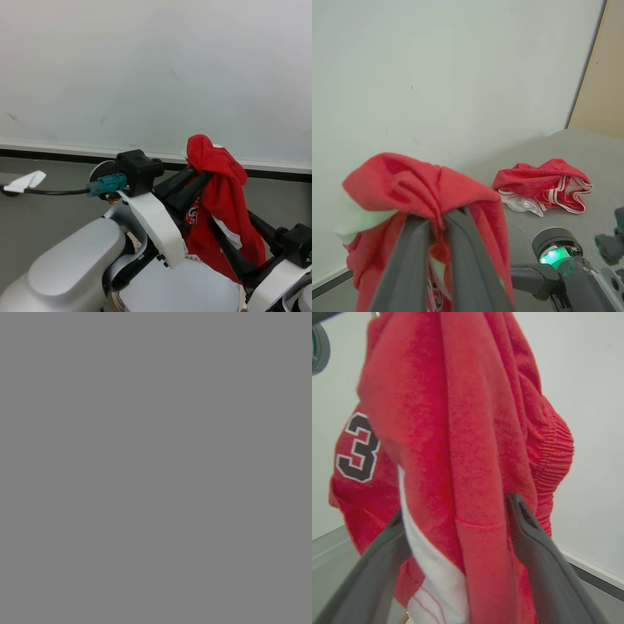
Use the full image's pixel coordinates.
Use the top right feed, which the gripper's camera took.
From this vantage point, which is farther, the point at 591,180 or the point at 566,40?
the point at 566,40

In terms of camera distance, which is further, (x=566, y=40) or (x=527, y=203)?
(x=566, y=40)

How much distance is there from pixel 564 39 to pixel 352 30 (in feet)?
3.64

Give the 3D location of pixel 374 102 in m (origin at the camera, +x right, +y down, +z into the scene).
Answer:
(-0.239, -0.138, 0.517)

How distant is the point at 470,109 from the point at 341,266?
69.9cm

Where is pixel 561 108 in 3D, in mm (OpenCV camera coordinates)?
(629, -324, 1563)

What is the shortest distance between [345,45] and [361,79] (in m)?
0.08

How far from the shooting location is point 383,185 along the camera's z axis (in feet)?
0.26

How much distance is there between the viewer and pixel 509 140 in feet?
3.77

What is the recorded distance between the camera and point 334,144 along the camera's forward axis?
471 millimetres

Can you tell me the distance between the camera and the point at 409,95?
23.34 inches

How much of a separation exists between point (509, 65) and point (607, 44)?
86.6cm

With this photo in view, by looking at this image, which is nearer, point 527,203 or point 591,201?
point 527,203

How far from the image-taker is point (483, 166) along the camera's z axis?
753 millimetres

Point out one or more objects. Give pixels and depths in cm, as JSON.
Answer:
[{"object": "red jersey", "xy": [415, 182], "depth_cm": 7.9}, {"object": "seat", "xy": [623, 169], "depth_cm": 81.2}]

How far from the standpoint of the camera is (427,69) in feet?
2.01

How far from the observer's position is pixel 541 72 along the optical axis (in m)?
1.13

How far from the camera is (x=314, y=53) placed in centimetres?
38.4
